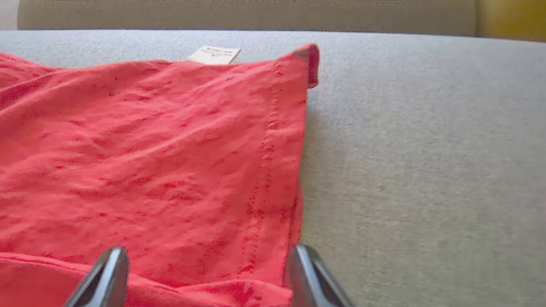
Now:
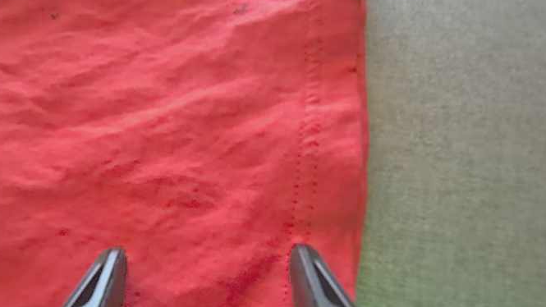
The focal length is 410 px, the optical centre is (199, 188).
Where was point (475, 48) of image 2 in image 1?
out of view
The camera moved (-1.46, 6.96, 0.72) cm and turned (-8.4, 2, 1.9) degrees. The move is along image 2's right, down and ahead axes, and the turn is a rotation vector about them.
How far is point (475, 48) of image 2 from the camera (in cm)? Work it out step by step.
In image 1: out of view, so can't triangulate
Depth by eye ~ 14.6 cm
